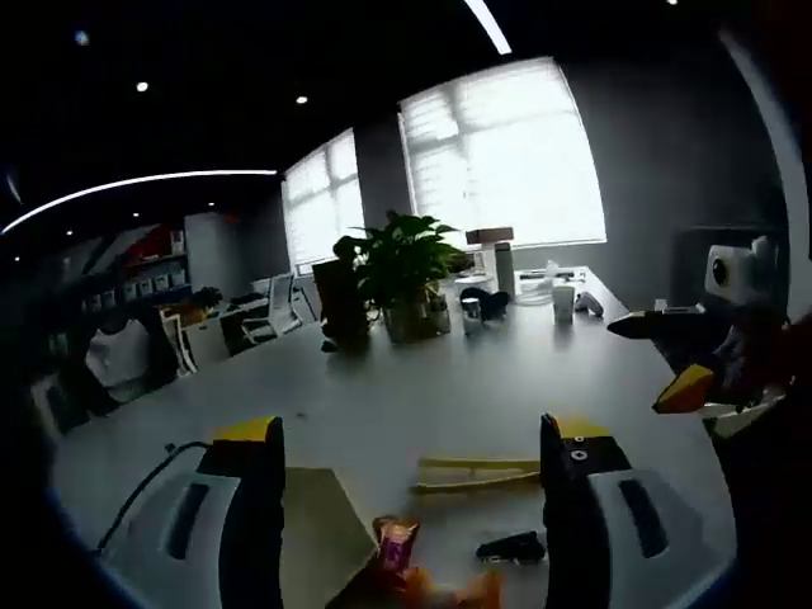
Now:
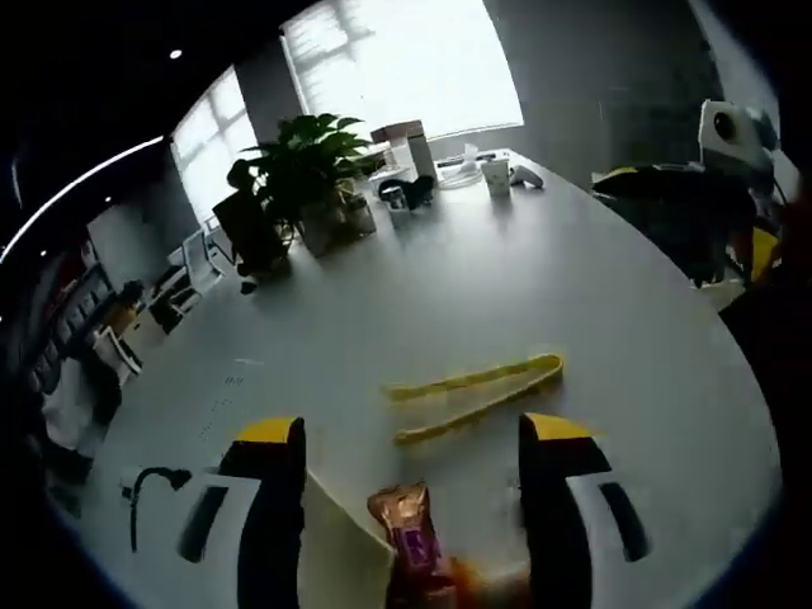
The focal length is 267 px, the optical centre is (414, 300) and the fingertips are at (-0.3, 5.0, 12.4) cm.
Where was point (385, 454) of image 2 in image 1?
[400, 497]
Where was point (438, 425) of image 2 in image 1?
[448, 486]
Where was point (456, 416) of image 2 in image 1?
[464, 483]
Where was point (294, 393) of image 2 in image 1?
[342, 447]
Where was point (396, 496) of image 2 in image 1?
[395, 521]
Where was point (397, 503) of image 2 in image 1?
[394, 525]
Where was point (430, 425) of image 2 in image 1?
[442, 485]
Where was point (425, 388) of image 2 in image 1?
[449, 462]
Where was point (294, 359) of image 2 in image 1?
[353, 419]
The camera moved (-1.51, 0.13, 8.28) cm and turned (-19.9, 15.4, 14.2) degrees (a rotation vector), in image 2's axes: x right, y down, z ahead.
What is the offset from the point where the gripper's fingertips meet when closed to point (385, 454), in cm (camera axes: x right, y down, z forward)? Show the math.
Same point in image 1: (400, 497)
Lens distortion: too large to triangulate
Depth by eye ≈ 17.4 cm
Right of the camera ≈ -2.2 cm
Down from the camera ≈ 11.5 cm
From the fingertips = (right, down, depth) − fingertips = (-2.2, 11.5, 17.4) − (-0.3, 5.0, 12.4) = (-1.9, 6.5, 5.0) cm
Between the fingers? no
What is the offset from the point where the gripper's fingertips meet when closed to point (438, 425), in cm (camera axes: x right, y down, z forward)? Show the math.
Same point in image 1: (448, 486)
Lens distortion: too large to triangulate
Depth by eye ≈ 17.5 cm
Right of the camera ≈ 1.7 cm
Down from the camera ≈ 8.9 cm
From the fingertips = (right, down, depth) − fingertips = (1.7, 8.9, 17.5) − (-0.3, 5.0, 12.4) = (2.0, 3.9, 5.1) cm
Between the fingers? no
